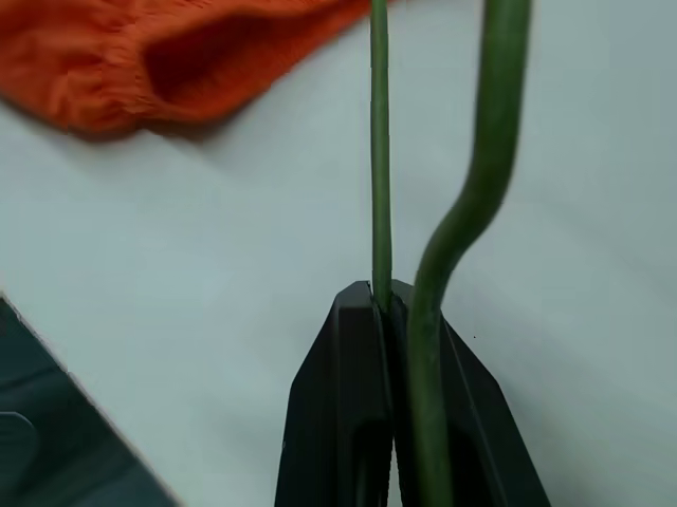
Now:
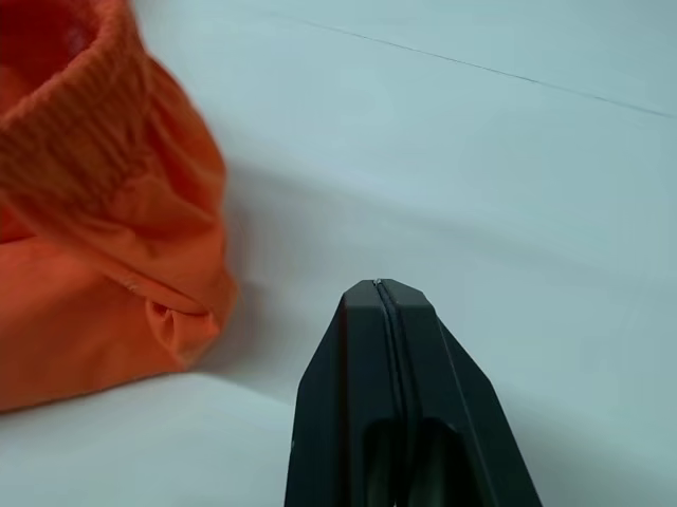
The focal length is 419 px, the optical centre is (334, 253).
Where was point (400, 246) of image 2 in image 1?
out of view
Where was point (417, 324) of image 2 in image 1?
on the gripper
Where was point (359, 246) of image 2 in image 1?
out of view
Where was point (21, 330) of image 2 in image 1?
out of view
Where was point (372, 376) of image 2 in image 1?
on the gripper
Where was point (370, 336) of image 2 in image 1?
on the gripper
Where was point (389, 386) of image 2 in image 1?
on the gripper
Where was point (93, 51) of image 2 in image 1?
out of view
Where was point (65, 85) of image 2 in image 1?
out of view
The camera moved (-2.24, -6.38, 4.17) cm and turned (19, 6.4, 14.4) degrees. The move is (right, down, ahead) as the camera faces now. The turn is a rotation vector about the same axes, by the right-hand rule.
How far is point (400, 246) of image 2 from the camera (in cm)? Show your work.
Match in image 1: out of view, so can't triangulate
Estimated depth ~ 17.4 cm
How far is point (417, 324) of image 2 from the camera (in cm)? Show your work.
Match in image 1: it moves with the camera, so can't triangulate
Estimated depth ~ 7.1 cm
